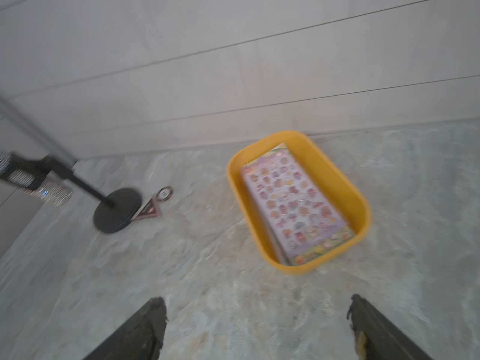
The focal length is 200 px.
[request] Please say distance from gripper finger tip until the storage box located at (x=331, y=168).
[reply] 28.5 centimetres
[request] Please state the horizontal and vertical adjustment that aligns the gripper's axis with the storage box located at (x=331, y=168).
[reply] 12.3 centimetres to the right; 3.4 centimetres down
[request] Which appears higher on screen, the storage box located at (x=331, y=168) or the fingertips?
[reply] the storage box located at (x=331, y=168)
